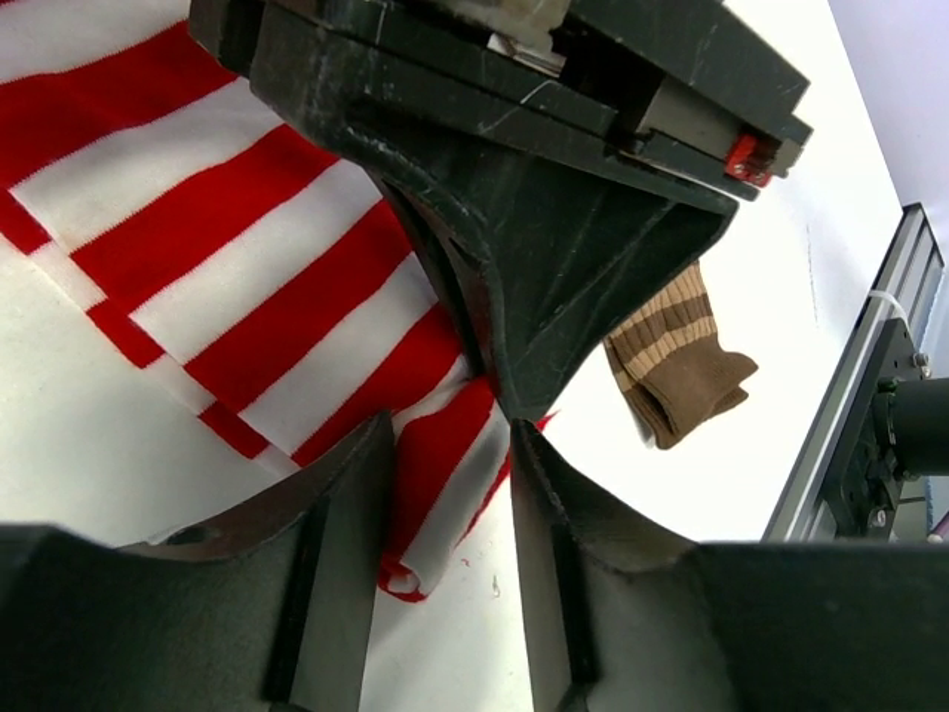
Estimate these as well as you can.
Operator: Robot, is the brown sock at pixel 673,371 under 8 centimeters from your finger tips?
Robot: no
